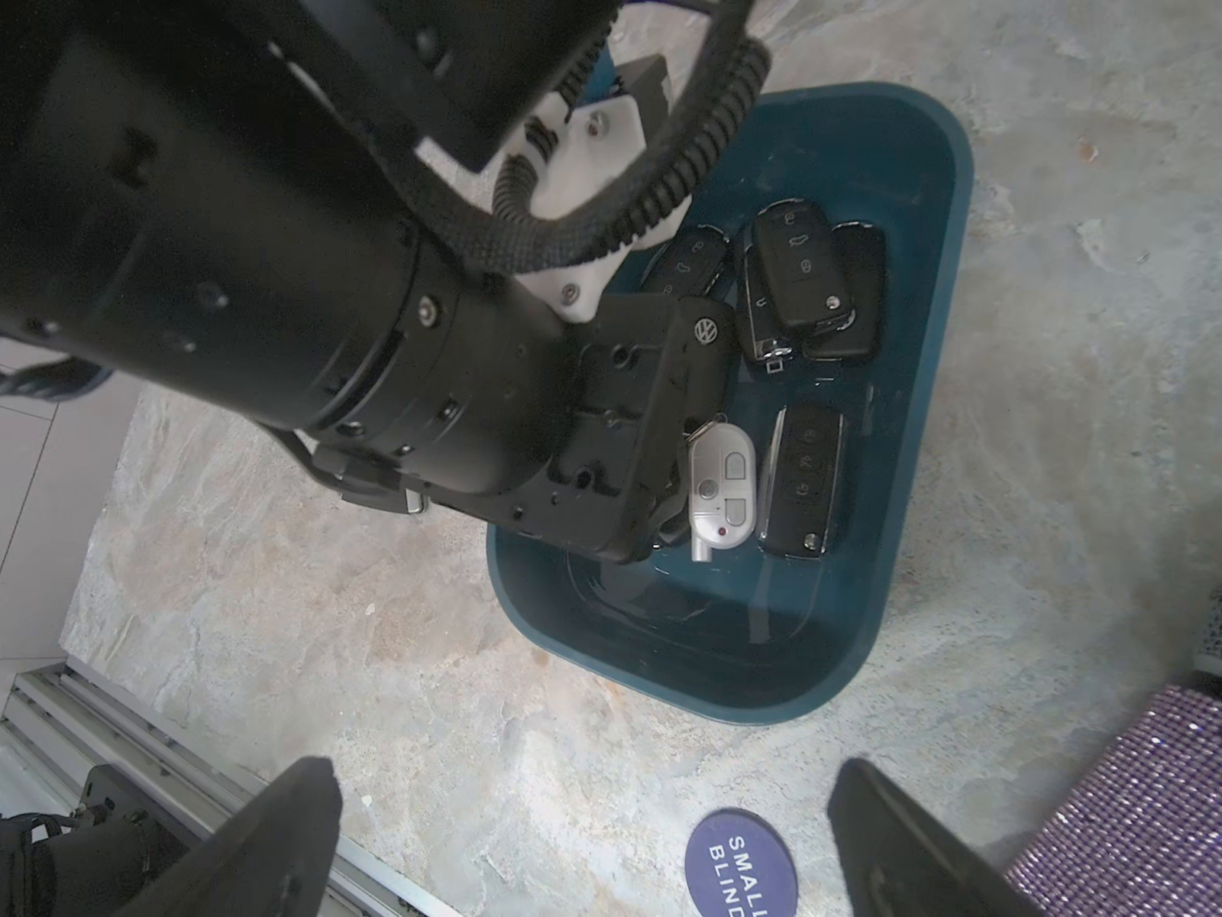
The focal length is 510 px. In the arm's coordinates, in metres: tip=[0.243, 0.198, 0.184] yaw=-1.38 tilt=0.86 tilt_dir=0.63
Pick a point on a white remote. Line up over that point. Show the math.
White remote: pixel (720, 453)
Going straight down, the gripper lands at: (716, 710)
Gap right in the picture ≈ 0.002 m
Gap up in the picture ≈ 0.102 m
Picture right, in the arm's axes = (cos(yaw), sin(yaw)) = (cos(-1.38), sin(-1.38)) = (0.190, -0.982)
Picture up, in the arm's axes = (-sin(yaw), cos(yaw)) = (0.982, 0.190)
Move = gap right × picture right + gap up × picture up = 0.002 × (0.190, -0.982) + 0.102 × (0.982, 0.190) = (0.101, 0.017) m
New position = tip + move = (0.243, 0.198) + (0.101, 0.017) = (0.344, 0.215) m
Length of the move = √(0.101² + 0.017²) = 0.102 m
Lined up to begin with (within 0.02 m)? 0.102 ≥ 0.02, so no
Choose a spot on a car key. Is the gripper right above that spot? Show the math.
Car key: pixel (802, 463)
Going straight down, the gripper lands at: (716, 710)
Gap right in the picture ≈ 0.037 m
Gap up in the picture ≈ 0.096 m
Picture right, in the arm's axes = (cos(yaw), sin(yaw)) = (cos(-1.38), sin(-1.38)) = (0.190, -0.982)
Picture up, in the arm's axes = (-sin(yaw), cos(yaw)) = (0.982, 0.190)
Move = gap right × picture right + gap up × picture up = 0.037 × (0.190, -0.982) + 0.096 × (0.982, 0.190) = (0.101, -0.018) m
New position = tip + move = (0.243, 0.198) + (0.101, -0.018) = (0.344, 0.180) m
Length of the move = √(0.101² + (-0.018)²) = 0.103 m
Lined up (within 0.02 m)? 0.103 ≥ 0.02, so no
